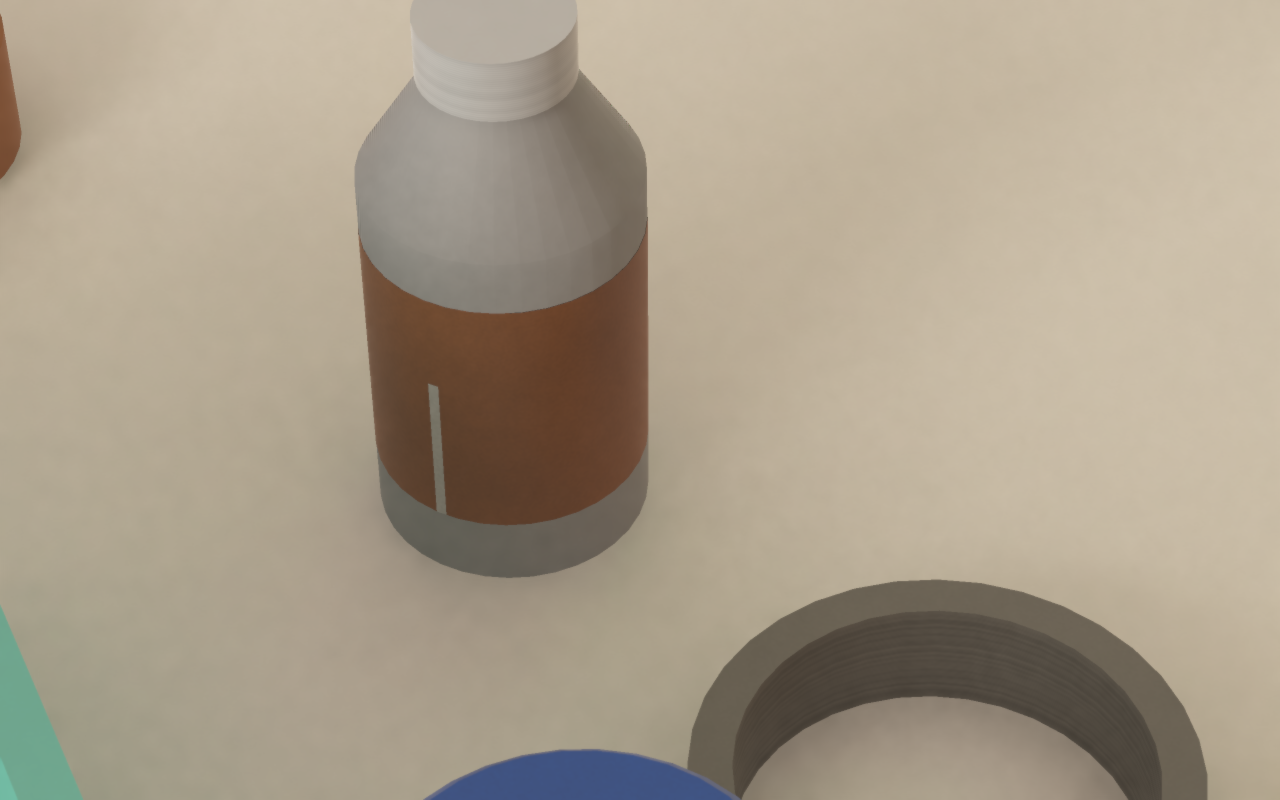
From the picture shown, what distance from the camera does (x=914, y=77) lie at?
0.762 metres

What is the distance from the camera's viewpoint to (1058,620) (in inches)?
23.83

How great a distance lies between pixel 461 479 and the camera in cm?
63.0

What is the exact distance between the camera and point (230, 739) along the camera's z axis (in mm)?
617

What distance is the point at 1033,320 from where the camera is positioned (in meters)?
0.701

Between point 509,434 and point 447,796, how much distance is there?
0.167 metres

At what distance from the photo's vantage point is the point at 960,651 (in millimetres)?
614

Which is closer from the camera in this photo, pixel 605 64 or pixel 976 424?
pixel 976 424

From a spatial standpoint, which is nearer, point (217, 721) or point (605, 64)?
point (217, 721)

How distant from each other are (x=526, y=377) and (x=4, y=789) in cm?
16.9

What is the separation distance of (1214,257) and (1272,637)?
11.2 centimetres

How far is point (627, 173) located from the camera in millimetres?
602

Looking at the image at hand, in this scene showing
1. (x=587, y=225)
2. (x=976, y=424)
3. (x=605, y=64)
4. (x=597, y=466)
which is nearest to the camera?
(x=587, y=225)

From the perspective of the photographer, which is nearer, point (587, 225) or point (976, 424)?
point (587, 225)

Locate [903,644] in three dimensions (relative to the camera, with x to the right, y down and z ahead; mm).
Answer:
(49, 46, 613)

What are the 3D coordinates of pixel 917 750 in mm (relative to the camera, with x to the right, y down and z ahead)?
(52, 66, 614)

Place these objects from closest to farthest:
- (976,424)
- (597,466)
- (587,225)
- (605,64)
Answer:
(587,225), (597,466), (976,424), (605,64)

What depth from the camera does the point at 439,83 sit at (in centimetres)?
58.1

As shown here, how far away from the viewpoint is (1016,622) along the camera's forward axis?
1.985 feet

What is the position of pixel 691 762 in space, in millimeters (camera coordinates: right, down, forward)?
(9, 64, 581)

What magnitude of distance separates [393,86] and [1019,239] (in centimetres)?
15.1

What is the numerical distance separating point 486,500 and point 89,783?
0.092 meters

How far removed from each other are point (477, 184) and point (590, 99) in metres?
0.028
